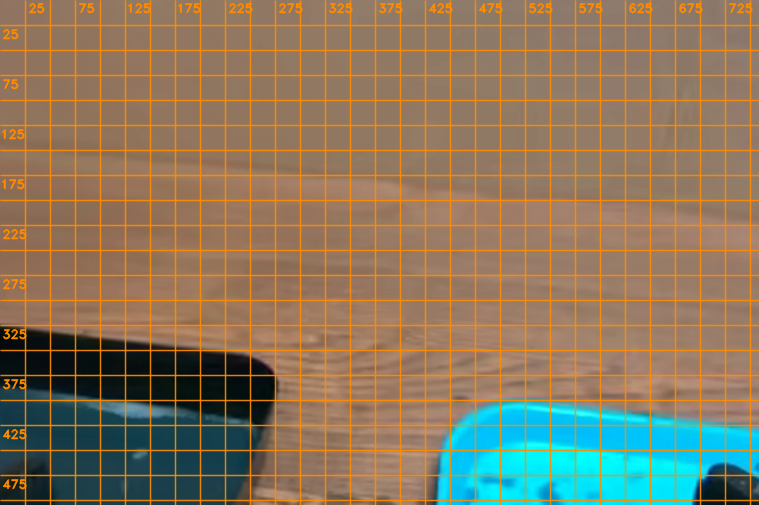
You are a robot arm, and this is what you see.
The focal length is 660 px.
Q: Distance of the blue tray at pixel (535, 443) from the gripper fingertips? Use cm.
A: 25 cm
